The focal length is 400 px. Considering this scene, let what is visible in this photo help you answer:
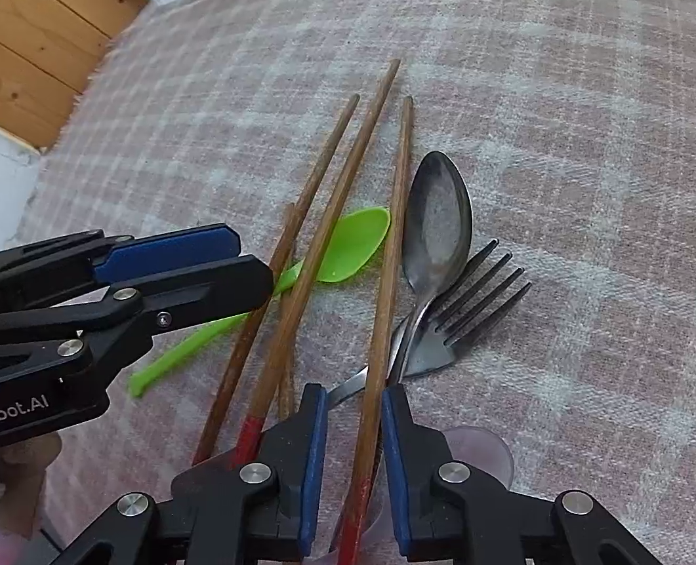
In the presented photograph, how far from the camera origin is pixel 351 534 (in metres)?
0.124

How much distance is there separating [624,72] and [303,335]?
0.185 metres

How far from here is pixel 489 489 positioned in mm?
70

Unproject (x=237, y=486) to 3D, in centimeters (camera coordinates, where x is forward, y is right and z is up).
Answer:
(7.2, -2.2, -4.1)

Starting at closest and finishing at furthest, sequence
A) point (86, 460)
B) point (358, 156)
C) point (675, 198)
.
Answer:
point (675, 198) < point (358, 156) < point (86, 460)

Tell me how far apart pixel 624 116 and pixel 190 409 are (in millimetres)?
239

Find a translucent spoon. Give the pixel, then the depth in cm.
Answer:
(477, 446), 12.1 cm

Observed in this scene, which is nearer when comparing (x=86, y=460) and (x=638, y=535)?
(x=638, y=535)

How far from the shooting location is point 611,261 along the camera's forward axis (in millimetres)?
119

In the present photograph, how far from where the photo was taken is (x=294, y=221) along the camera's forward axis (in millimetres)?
175

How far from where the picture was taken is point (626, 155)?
0.123 metres

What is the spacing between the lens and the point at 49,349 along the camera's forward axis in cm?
7.7

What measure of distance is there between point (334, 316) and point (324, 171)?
0.068 meters

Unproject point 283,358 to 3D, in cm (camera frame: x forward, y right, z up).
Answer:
(16.0, -2.6, -3.0)

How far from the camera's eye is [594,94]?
134 millimetres

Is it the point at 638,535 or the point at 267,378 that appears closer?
the point at 638,535

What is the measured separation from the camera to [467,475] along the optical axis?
0.074 metres

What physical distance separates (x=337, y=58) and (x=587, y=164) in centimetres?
14.6
